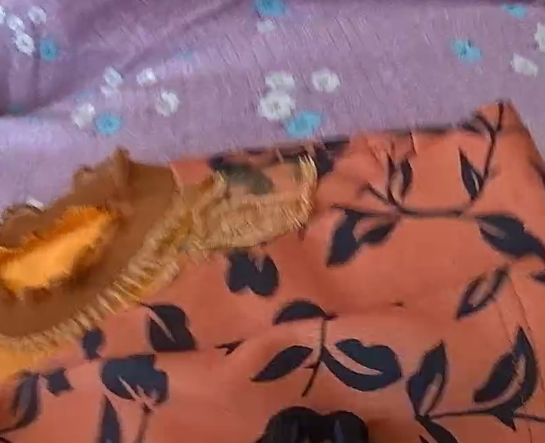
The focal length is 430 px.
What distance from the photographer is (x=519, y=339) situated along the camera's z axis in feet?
0.35

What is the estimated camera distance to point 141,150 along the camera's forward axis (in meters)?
0.26

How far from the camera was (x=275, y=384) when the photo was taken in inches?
4.82

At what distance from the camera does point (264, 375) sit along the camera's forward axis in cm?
12.5

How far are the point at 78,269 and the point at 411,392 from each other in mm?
160

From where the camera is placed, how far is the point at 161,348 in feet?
0.47

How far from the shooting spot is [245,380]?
126mm

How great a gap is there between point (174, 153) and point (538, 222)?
195mm

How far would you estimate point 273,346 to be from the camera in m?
0.13

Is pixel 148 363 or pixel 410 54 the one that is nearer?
pixel 148 363

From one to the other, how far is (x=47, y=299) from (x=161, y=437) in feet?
0.34

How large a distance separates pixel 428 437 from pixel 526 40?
300mm

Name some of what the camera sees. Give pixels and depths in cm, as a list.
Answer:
- purple flowered sheet (372, 16): 29.4 cm
- orange garment (275, 327): 13.7 cm

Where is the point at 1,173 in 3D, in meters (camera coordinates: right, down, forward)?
(-0.218, -0.051, 0.293)

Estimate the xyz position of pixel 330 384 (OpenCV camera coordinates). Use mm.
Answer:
(17, 48, 118)

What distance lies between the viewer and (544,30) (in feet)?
0.86

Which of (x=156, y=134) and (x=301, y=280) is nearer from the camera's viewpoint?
(x=301, y=280)

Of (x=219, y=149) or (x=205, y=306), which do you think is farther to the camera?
(x=219, y=149)
